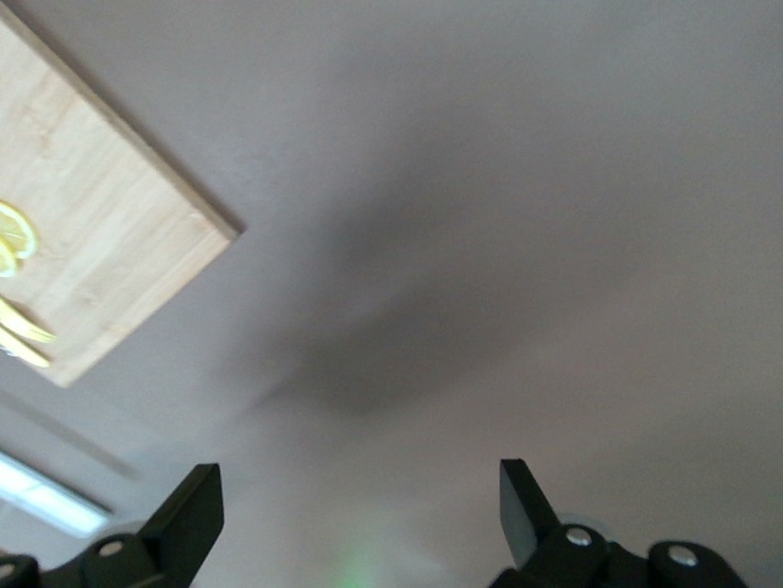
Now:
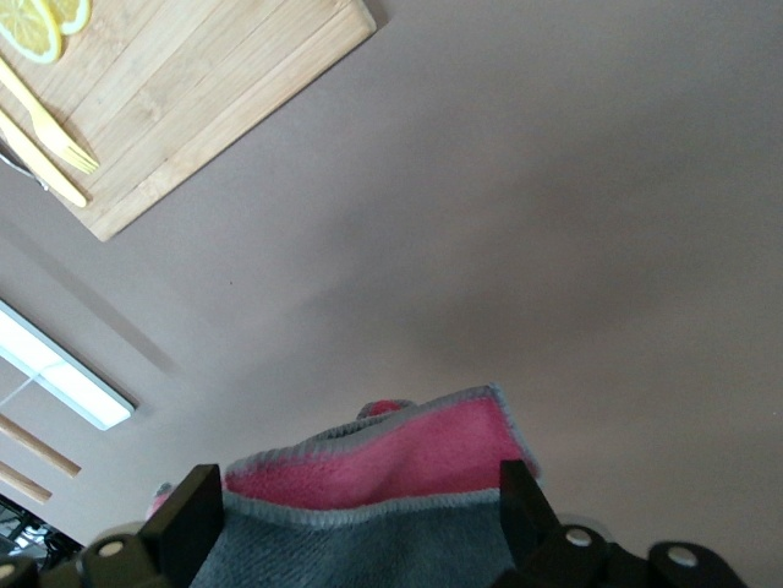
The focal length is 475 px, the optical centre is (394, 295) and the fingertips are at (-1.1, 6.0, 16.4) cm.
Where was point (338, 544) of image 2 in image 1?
out of view
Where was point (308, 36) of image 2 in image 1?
[192, 247]
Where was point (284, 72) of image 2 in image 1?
[180, 269]
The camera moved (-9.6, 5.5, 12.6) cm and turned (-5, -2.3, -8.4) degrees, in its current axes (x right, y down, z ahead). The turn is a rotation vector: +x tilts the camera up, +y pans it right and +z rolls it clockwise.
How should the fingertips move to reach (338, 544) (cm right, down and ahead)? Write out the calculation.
In image 1: out of view, so can't triangulate
Depth by eye ~ 14.7 cm
Right of the camera = (x - centre x) * depth / focal length = (338 - 394) * 14.7 / 475 = -1.7 cm
Down from the camera = (y - centre y) * depth / focal length = (544 - 295) * 14.7 / 475 = 7.7 cm
Offset = (right, down, depth) - fingertips = (-1.7, 7.7, 14.7) - (-1.1, 6.0, 16.4) = (-0.6, 1.7, -1.7) cm
Is that point where the fingertips would close? maybe
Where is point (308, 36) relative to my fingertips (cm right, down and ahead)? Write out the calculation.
In image 1: (192, 247)
Lens distortion: small
With the camera's turn undone = (192, 247) rotated by (5, 2.3, 8.4) degrees = (223, 178)
Parallax in y = 178 - 36 = 142 px
Pixels from centre = 178 - 295 = -117 px
Depth = (focal length * move down - pixels from centre * move ahead) / parallax = (475 * 5.5 - (-117) * 12.6) / 142 = (2612.5 - (-1474.2)) / 142 = 4086.7 / 142 = 28.8 cm
Right of the camera ~ -5.2 cm
Down from the camera ~ -15.9 cm
Offset = (right, down, depth) - fingertips = (-5.2, -15.9, 28.8) - (-1.1, 6.0, 16.4) = (-4.1, -21.9, 12.4) cm
Is that point where the fingertips would close? no
